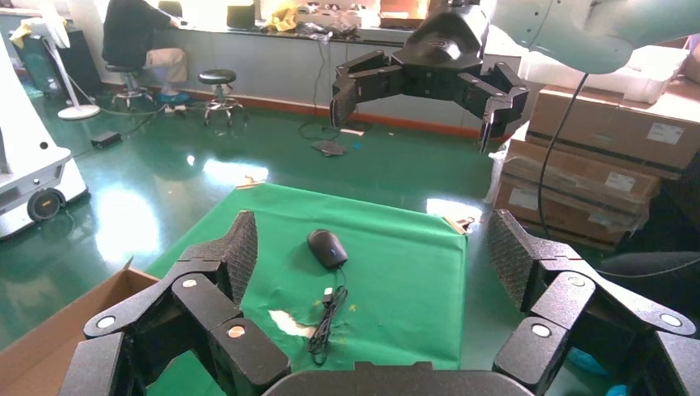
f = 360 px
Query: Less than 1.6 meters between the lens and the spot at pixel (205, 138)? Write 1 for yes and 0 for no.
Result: 0
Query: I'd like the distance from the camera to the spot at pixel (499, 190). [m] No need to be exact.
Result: 2.0 meters
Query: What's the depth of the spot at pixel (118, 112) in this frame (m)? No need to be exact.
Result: 3.4 meters
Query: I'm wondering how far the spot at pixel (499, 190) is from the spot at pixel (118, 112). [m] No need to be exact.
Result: 3.4 meters
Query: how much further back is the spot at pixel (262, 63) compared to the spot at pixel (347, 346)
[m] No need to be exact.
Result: 2.8 meters
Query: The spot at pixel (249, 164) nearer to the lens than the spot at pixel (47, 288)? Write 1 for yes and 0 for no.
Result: 0
